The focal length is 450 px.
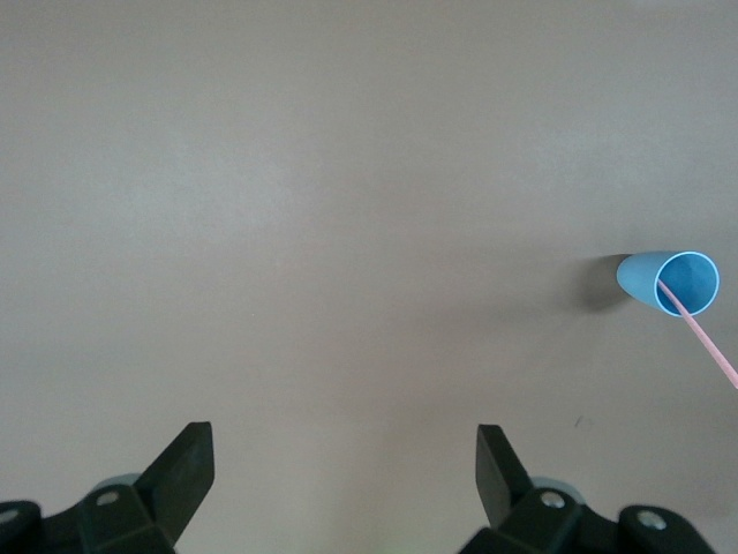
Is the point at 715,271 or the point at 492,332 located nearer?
the point at 715,271

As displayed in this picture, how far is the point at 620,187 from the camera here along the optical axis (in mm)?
605

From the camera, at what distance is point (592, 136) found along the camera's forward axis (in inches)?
23.42

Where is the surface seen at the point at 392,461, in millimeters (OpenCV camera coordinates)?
(30, 265, 659)

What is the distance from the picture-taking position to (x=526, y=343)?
25.01 inches

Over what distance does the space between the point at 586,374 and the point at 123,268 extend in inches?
26.39

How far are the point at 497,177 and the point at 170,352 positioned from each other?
51.6cm

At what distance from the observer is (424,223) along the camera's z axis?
0.609m

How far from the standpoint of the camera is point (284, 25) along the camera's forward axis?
1.870ft

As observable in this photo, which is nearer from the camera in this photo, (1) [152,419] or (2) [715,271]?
(2) [715,271]

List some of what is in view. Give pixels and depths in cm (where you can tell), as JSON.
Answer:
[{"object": "stick", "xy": [707, 337]}, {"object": "cup", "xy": [672, 285], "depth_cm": 58.7}]

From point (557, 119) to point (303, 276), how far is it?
400 millimetres

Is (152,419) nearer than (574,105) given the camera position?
No

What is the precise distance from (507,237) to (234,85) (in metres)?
0.415

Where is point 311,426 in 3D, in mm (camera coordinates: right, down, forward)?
(-88, 210, 649)

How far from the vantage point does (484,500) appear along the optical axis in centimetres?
14.0

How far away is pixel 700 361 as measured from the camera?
0.643m

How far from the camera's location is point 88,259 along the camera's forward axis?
610 millimetres
